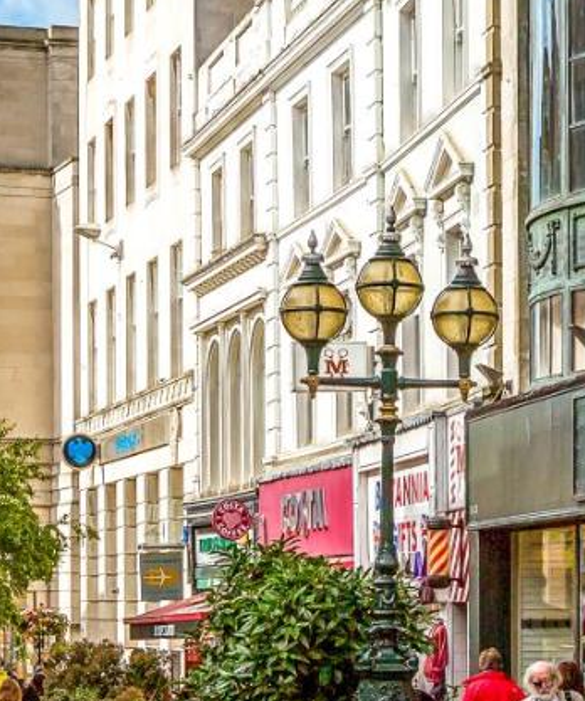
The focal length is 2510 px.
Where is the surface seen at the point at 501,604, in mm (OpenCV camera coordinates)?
(2323, 2817, 27957)

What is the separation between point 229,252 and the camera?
41.8 meters

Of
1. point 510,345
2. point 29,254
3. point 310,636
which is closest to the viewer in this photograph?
point 310,636

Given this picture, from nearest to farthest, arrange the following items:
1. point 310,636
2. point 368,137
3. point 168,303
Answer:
point 310,636 < point 368,137 < point 168,303

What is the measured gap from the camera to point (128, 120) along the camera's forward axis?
52.3 m

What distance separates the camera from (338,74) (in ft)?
119

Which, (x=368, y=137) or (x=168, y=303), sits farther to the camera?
(x=168, y=303)

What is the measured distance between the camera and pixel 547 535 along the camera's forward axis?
1050 inches

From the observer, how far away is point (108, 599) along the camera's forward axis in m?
54.9

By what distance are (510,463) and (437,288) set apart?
13.5ft

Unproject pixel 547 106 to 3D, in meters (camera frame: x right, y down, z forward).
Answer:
(2.65, -2.53, 26.09)

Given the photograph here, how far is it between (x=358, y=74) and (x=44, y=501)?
3003 cm

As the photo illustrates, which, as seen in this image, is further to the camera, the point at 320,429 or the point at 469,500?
the point at 320,429

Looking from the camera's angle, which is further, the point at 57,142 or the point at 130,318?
the point at 57,142

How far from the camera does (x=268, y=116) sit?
131ft

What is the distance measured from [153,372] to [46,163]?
18.3 m

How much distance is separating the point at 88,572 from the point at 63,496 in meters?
3.96

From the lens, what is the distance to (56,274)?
64.5 metres

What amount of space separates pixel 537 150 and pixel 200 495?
19.9 metres

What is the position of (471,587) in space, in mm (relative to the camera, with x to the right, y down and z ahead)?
(2018, 2672, 28388)

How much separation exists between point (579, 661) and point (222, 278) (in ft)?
61.4

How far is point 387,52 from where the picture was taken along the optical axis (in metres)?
33.3

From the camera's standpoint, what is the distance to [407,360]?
32.1 meters
